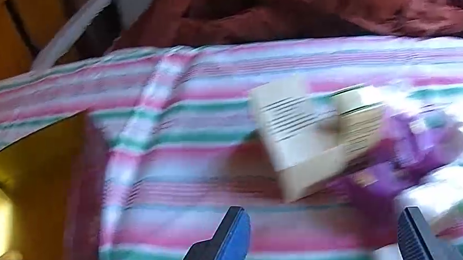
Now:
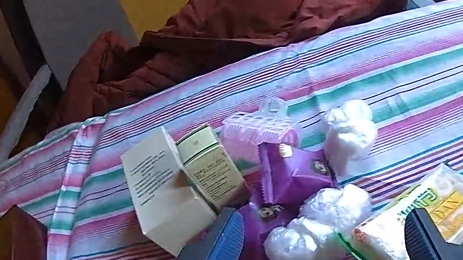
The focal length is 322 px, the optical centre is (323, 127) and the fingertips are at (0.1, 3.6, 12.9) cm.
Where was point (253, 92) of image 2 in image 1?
[372, 68]
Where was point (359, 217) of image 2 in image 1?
out of view
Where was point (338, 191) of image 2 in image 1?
[457, 171]
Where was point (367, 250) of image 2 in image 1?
out of view
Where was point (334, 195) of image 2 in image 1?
[453, 173]
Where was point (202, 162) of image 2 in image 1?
[361, 116]
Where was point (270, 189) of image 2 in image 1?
[410, 155]
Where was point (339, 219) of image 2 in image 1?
[462, 191]
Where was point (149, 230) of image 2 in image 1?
[288, 165]
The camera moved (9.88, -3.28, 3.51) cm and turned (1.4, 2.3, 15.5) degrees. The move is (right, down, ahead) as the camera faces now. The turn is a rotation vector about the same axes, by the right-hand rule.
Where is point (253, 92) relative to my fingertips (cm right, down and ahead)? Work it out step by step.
Same point in image 1: (372, 68)
Lens distortion: small
Without the rotation = (372, 68) rotated by (-1.4, -2.3, -15.5) degrees = (343, 67)
Shift in x = 343 - 253 = 90 px
Pixels from centre = 343 - 323 = 20 px
Depth = (focal length · move right - pixels from centre · move ahead) / shift = (322 · 9.88 - 20 · 3.51) / 90 = (3181.36 - 70.2) / 90 = 3111.16 / 90 = 34.6 cm
Right of the camera ≈ -7.7 cm
Down from the camera ≈ -3.9 cm
Offset = (right, down, depth) - fingertips = (-7.7, -3.9, 34.6) - (0.1, 3.6, 12.9) = (-7.8, -7.5, 21.7) cm
If I closed now, would that point be between the fingertips? no
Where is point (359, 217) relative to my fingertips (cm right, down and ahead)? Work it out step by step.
Same point in image 1: out of view, so can't triangulate
Estimated depth ≈ 19.5 cm
Right of the camera ≈ 2.3 cm
Down from the camera ≈ 5.6 cm
Offset = (right, down, depth) - fingertips = (2.3, 5.6, 19.5) - (0.1, 3.6, 12.9) = (2.2, 2.0, 6.6) cm
If I closed now, would that point be between the fingertips? no
